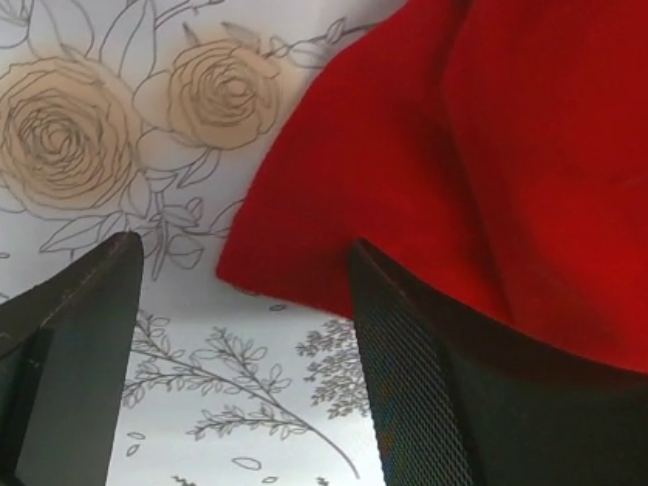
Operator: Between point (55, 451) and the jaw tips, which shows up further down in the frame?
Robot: point (55, 451)
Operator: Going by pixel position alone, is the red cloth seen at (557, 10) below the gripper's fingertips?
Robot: no
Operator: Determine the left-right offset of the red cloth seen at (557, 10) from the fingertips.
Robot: right by 0.052 metres
